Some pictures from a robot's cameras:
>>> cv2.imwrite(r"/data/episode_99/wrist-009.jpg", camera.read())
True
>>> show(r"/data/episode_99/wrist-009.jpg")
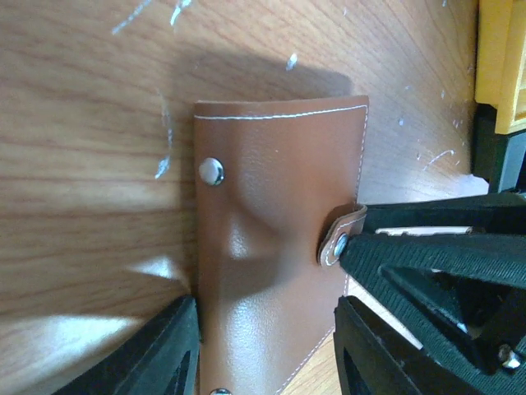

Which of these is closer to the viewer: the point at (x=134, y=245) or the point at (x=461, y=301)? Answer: The point at (x=134, y=245), I think.
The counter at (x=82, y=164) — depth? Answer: Maybe 2.5 inches.
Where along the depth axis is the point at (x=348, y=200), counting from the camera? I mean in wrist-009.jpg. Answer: It's about 4.9 inches away.
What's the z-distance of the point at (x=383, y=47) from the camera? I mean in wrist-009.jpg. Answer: 5.6 inches or so.
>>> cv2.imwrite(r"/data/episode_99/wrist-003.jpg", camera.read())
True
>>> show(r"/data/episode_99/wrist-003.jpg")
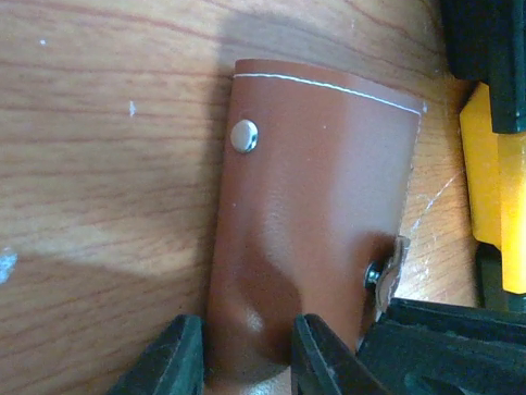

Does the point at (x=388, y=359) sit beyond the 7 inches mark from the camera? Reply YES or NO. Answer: NO
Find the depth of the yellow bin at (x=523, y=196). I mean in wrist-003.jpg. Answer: Depth: 7.5 inches.
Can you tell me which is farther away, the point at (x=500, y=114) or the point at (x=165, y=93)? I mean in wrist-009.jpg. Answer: I'd go with the point at (x=500, y=114).
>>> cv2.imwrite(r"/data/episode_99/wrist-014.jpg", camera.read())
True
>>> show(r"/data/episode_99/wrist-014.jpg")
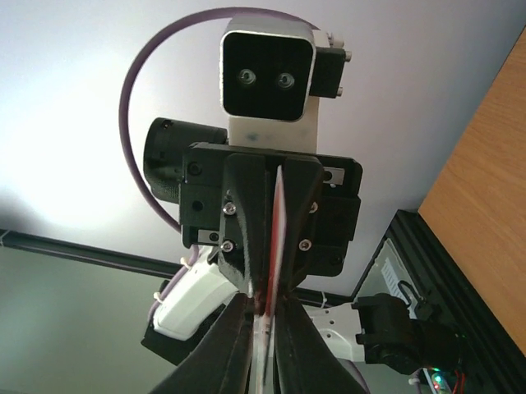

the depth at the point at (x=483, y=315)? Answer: Estimated at 16.3 inches.
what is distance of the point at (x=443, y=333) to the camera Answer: About 17.0 inches.
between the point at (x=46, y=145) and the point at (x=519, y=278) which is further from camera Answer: The point at (x=46, y=145) is deeper.
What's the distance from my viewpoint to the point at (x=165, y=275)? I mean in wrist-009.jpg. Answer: Around 3.4 inches.
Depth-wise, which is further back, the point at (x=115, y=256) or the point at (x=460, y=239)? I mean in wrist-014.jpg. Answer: My answer is the point at (x=115, y=256).
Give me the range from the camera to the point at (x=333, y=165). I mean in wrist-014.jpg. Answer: Roughly 7.1 inches from the viewpoint.
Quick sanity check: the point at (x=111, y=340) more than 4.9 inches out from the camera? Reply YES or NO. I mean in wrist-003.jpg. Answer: NO
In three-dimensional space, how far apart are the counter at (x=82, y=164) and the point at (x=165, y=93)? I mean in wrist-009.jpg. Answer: About 0.9 inches apart.
